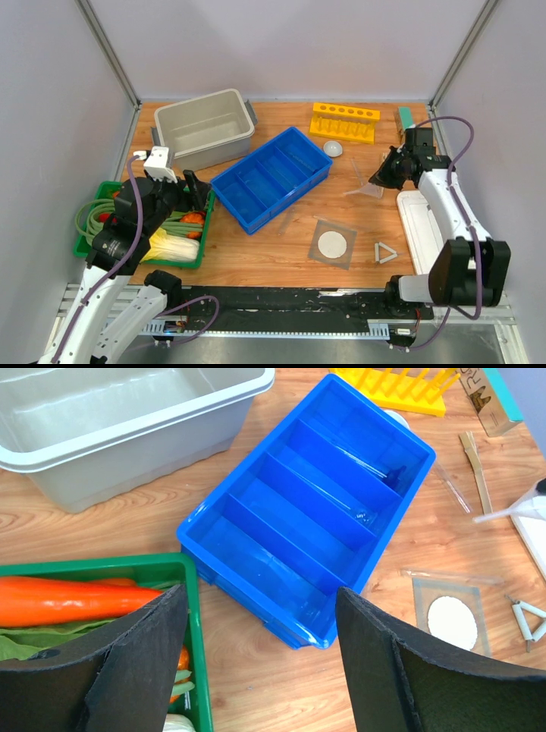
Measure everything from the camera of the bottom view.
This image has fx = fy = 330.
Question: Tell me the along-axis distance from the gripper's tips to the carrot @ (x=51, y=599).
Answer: Around 0.069 meters

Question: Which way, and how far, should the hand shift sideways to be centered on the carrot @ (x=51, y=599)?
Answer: 0.188 meters left

